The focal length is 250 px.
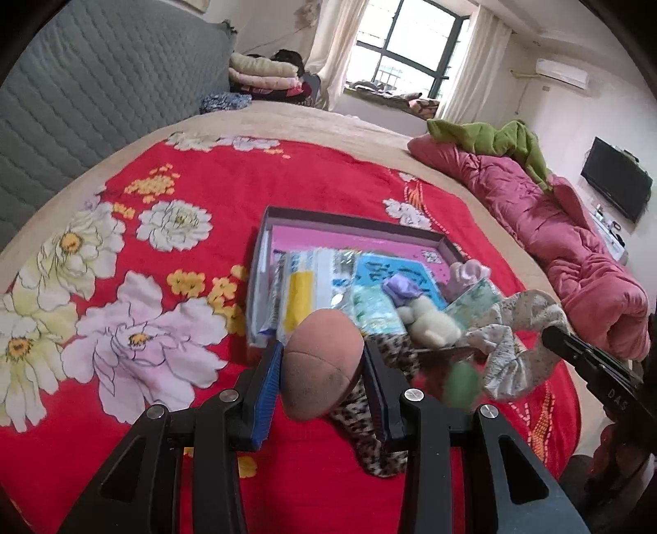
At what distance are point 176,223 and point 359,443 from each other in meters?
0.318

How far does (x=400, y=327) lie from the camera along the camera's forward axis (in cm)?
22.4

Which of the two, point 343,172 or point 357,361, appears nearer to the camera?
point 357,361

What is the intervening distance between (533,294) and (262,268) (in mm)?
276

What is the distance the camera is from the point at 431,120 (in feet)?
2.843

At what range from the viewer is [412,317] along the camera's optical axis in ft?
0.782

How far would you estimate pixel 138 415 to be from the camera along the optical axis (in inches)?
5.01

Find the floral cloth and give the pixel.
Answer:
[520, 349]

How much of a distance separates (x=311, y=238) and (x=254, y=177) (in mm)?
189

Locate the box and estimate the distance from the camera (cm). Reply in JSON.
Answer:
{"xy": [353, 220], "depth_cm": 36.8}

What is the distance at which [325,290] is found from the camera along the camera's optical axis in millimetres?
215

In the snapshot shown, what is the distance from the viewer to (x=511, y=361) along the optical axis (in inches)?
5.50

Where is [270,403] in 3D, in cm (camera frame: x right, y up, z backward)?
(-2.1, -4.8, -9.0)

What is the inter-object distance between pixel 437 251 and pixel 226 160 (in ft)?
1.456

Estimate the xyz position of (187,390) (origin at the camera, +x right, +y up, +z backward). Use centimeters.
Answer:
(-9.8, -7.7, -15.0)

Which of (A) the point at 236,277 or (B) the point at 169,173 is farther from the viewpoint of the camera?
(B) the point at 169,173

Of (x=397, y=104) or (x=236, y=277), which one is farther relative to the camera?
(x=397, y=104)

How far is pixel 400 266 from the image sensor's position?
347 millimetres

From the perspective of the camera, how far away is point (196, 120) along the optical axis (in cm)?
71.8
